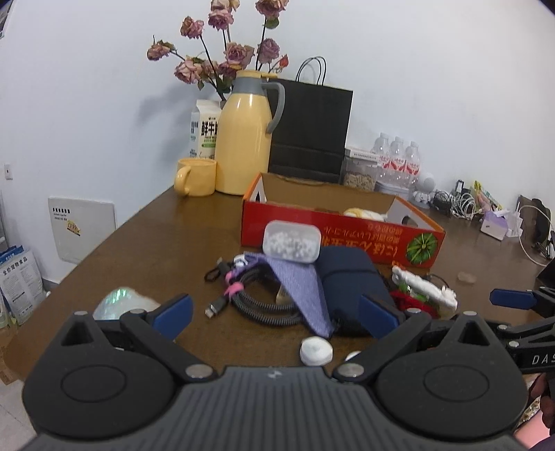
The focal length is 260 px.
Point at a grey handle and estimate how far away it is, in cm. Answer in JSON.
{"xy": [266, 85], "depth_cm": 55.1}
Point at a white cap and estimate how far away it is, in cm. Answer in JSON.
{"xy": [316, 351], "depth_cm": 20.4}
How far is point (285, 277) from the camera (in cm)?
26.7
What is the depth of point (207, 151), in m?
0.664
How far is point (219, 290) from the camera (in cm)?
28.3
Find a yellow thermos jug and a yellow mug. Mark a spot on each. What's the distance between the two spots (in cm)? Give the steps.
Yellow thermos jug: at (247, 124), depth: about 56.8 cm
Yellow mug: at (195, 177), depth: about 56.7 cm
Offset across the image: about 17.3 cm
Depth offset = 56.8 - 56.7 = 0.1 cm
Distance = sqrt(offset across the image^2 + depth offset^2) = sqrt(17.3^2 + 0.1^2) = 17.3 cm
